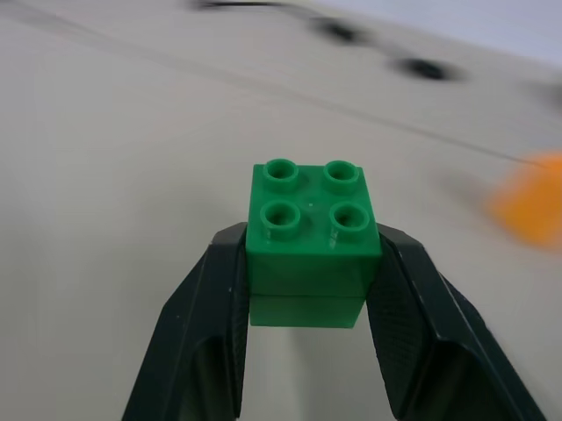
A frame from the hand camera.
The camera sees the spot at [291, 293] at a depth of 9.0 cm.
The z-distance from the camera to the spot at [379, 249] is 7.9 cm.
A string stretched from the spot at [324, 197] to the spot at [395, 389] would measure 4.6 cm.
